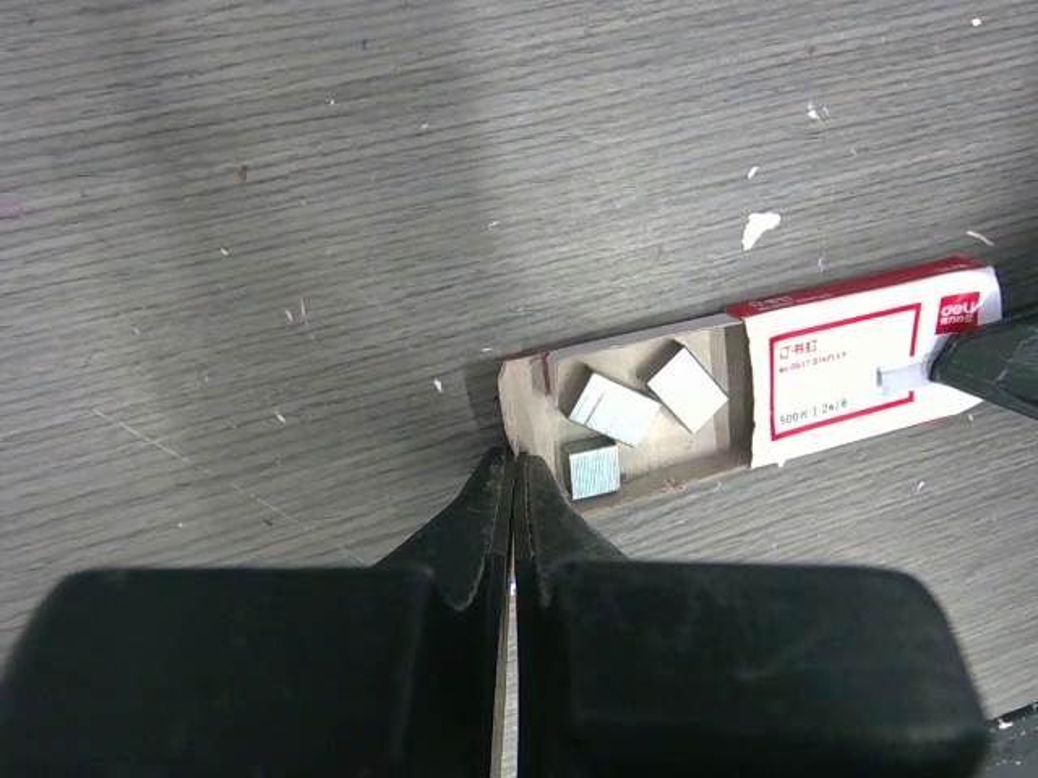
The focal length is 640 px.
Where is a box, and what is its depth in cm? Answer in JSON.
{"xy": [819, 368], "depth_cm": 15.2}
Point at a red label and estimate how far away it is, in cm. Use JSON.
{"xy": [960, 308], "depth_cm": 15.5}
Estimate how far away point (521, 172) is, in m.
0.13
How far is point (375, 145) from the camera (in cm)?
12.5
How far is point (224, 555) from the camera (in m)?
0.14
